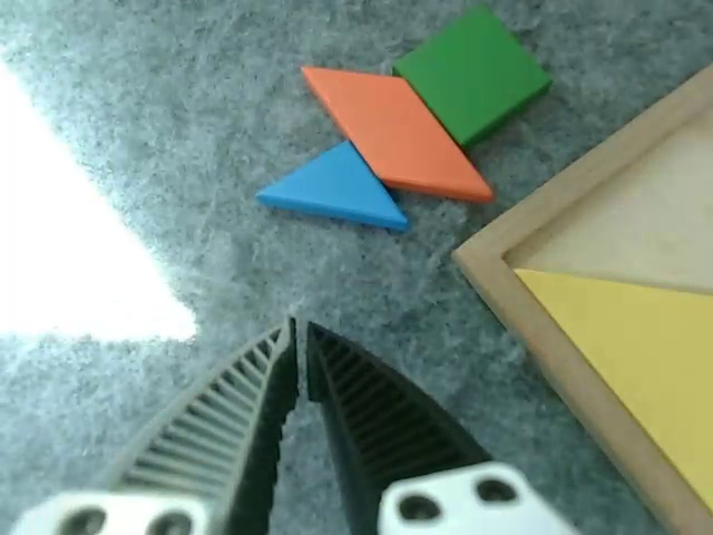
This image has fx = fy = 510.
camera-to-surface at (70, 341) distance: 5 inches
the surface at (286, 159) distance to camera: 6 inches
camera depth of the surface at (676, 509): 5 inches
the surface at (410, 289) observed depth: 6 inches
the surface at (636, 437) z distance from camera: 5 inches
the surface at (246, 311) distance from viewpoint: 6 inches
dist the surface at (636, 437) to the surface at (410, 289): 3 inches
